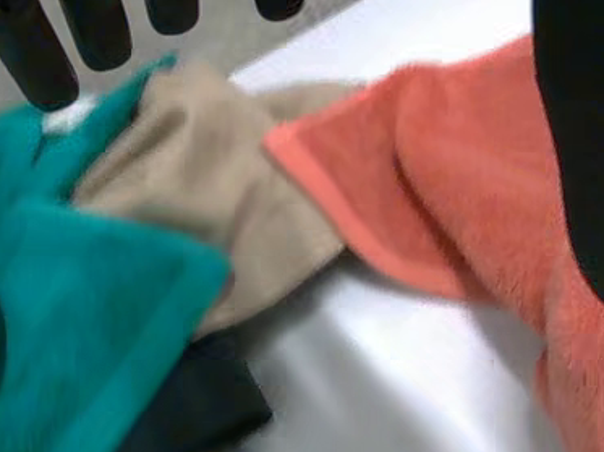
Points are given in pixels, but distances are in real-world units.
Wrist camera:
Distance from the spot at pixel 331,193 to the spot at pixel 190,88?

Approximately 3.4 in.

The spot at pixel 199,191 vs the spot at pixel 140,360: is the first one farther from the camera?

yes

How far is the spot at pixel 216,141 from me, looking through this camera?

Depth: 11.6 in.

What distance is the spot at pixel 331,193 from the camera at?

The camera is 11.6 in from the spot at pixel 331,193.

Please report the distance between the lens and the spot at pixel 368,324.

Its depth is about 10.6 in.

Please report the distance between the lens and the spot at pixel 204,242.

10.9 in.

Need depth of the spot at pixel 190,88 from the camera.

It's 12.1 in away.

